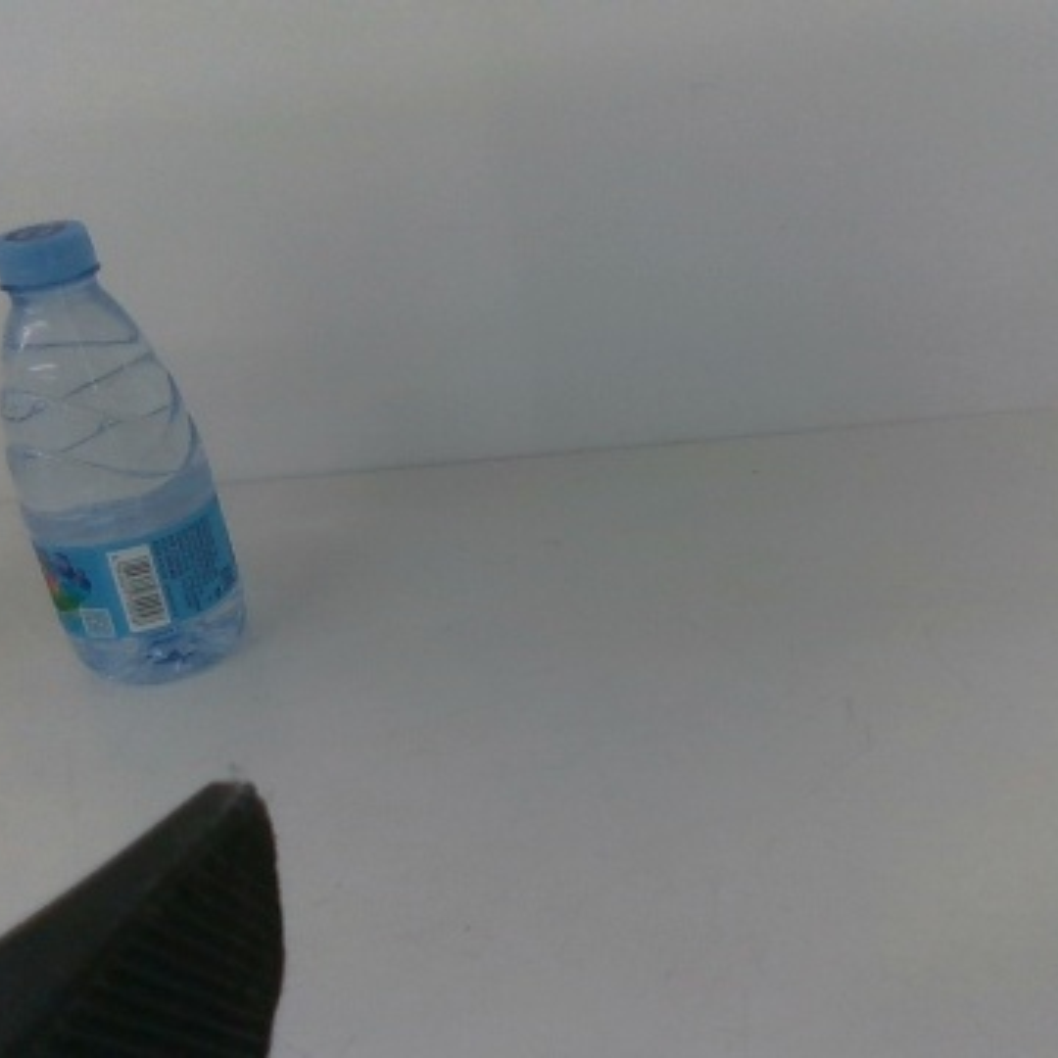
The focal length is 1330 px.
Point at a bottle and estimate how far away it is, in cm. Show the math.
Position in the image: (104, 454)
Edge pixels: (28, 226), (179, 678)
Size in the image = √((179 - 28)² + (678 - 226)²) = 477 px
Physical size ≈ 16.8 cm
Distance from the camera = focal length × physical size / size in the image = 1330 × 16.8 / 477 = 46.8 cm
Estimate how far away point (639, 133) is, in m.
0.59
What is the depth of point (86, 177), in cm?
60.1
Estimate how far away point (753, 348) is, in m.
0.64
